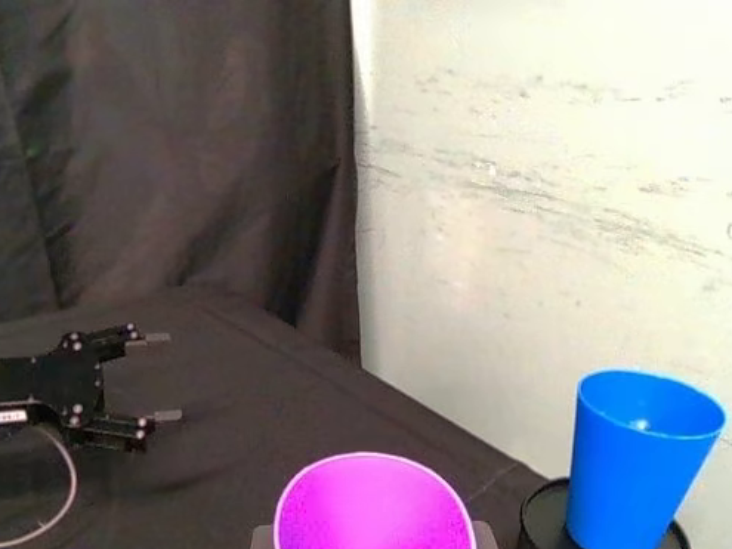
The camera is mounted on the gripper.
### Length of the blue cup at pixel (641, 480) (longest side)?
0.095 metres

